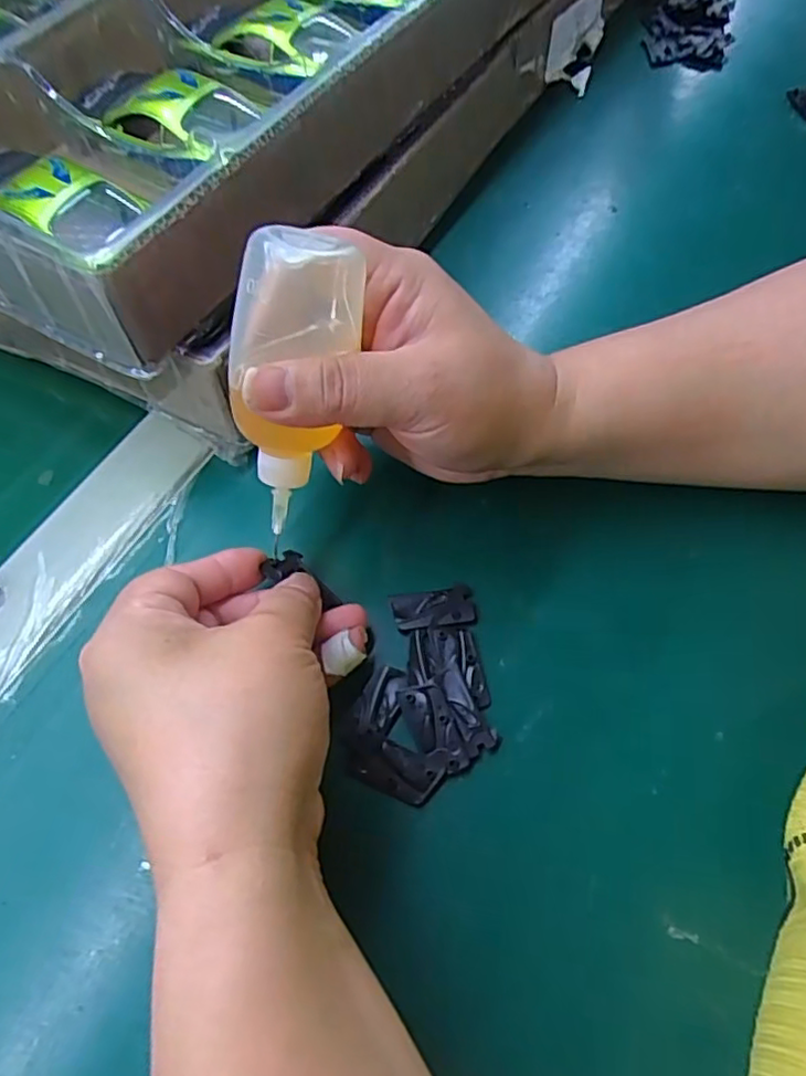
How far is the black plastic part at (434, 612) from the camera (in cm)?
28.3
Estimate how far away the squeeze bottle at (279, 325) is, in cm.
24.5
